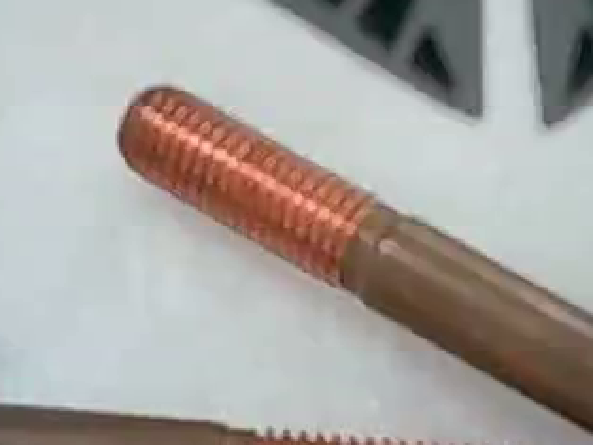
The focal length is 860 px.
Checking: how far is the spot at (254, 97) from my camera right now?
That's 17.0 cm.
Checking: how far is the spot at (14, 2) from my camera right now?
That's 16.1 cm.
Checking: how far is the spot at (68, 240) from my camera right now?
That's 17.9 cm.
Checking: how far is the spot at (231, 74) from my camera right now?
That's 16.8 cm.
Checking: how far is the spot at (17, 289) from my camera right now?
That's 18.2 cm.
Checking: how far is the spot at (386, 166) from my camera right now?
That's 17.6 cm.
